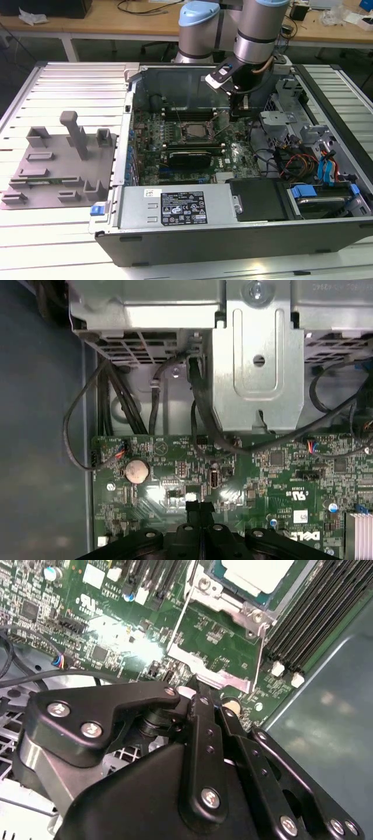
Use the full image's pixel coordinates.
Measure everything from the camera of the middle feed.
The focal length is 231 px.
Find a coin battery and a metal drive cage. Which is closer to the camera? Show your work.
Coin battery: pixel (137, 470), depth ≈ 19.8 cm
Metal drive cage: pixel (256, 355), depth ≈ 12.0 cm
Comparison: 12.0 < 19.8
Answer: metal drive cage
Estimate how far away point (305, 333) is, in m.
0.128
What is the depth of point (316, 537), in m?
0.210
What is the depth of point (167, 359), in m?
0.191
